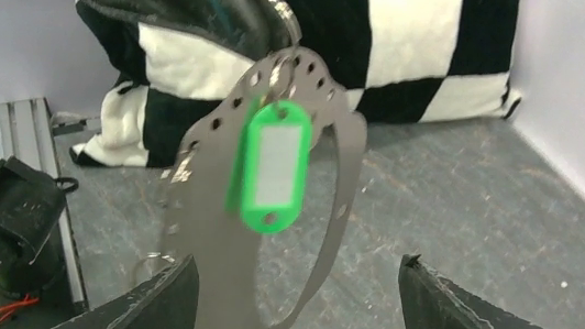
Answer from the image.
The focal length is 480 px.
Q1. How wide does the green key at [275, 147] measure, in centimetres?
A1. The breadth of the green key at [275, 147] is about 2.5 centimetres.

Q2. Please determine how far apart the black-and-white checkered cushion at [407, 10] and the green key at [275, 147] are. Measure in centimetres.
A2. distance from the black-and-white checkered cushion at [407, 10] to the green key at [275, 147] is roughly 52.3 centimetres

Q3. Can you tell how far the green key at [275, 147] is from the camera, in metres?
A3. Measured from the camera, the green key at [275, 147] is 0.159 metres away.

